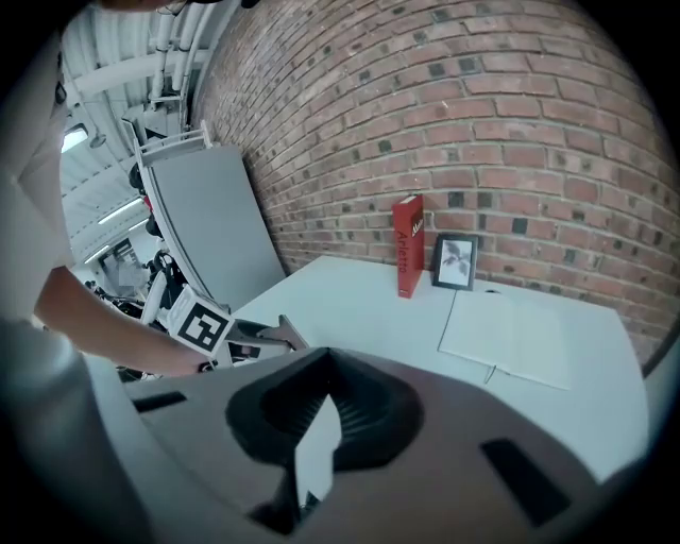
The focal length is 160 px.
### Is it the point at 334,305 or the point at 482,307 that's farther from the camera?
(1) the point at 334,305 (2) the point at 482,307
(1)

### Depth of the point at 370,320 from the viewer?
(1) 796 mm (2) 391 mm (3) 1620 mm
(2)

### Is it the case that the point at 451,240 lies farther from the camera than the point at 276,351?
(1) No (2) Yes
(2)

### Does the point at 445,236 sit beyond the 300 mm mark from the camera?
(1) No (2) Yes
(2)

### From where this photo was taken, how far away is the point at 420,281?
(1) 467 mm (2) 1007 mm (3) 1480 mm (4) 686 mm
(1)

